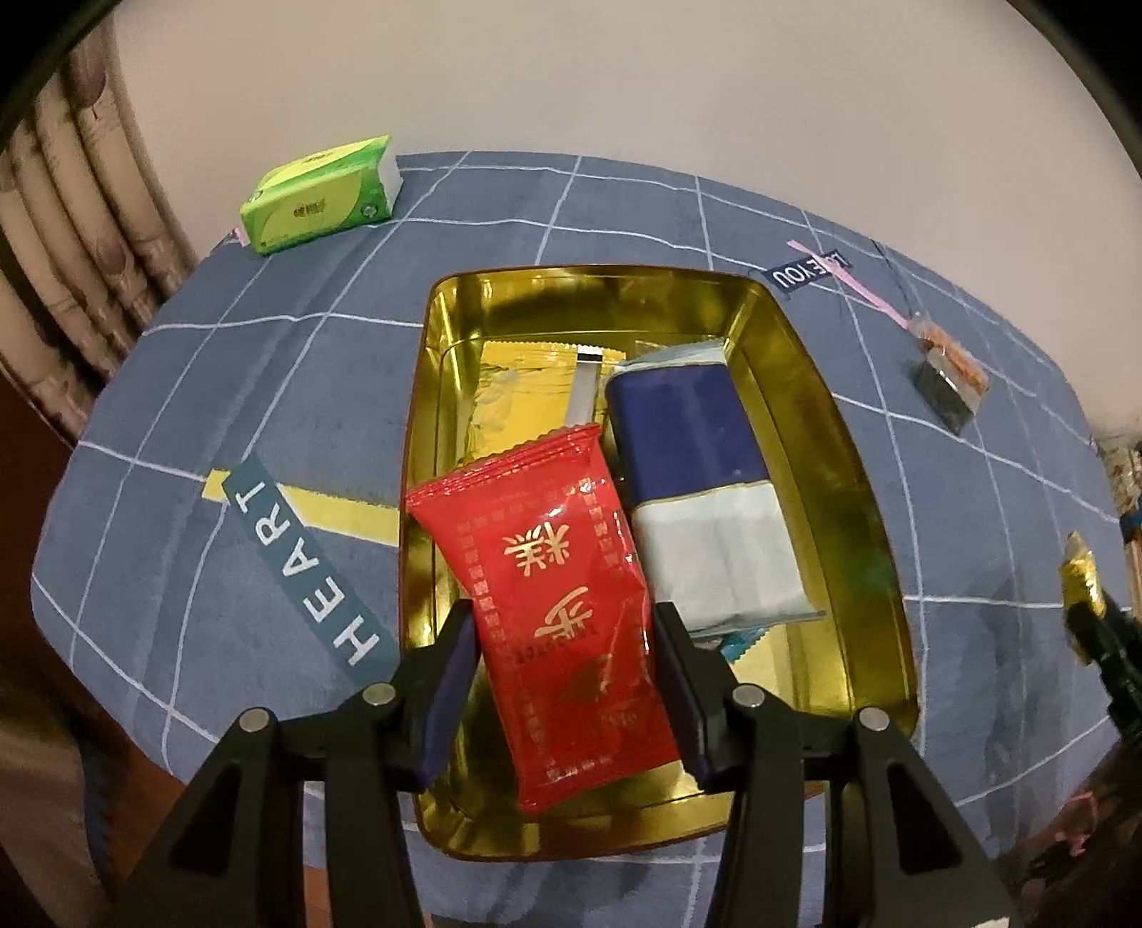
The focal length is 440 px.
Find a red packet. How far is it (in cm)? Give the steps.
Location: (564, 586)
Edge pixels: (481, 647), (646, 585)
Apparent size = √((646 − 481)² + (647 − 585)²) = 176 px
Physical size ≈ 4.7 cm
Depth = focal length × physical size ÷ apparent size = 440 × 4.7 ÷ 176 = 11.8 cm
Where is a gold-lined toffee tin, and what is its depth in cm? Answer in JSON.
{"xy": [821, 400], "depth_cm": 17.0}
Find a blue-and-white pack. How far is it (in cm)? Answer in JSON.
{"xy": [700, 486], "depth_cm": 15.1}
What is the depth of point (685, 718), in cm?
7.8
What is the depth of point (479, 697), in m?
0.15
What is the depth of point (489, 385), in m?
0.20
